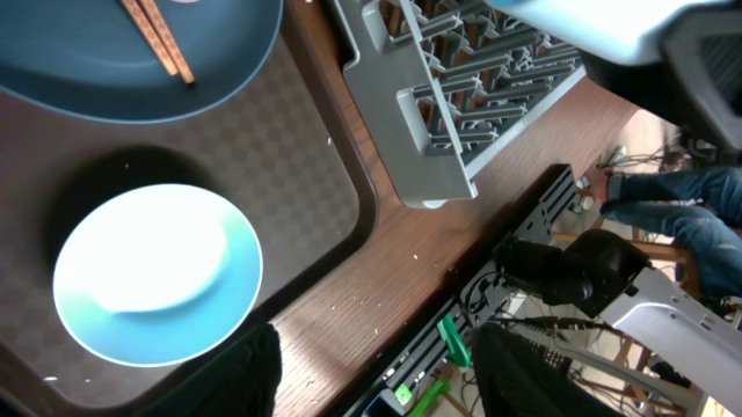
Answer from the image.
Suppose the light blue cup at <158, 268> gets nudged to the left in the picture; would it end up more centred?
No
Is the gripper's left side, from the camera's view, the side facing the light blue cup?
Yes
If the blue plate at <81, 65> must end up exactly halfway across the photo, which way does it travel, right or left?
Right
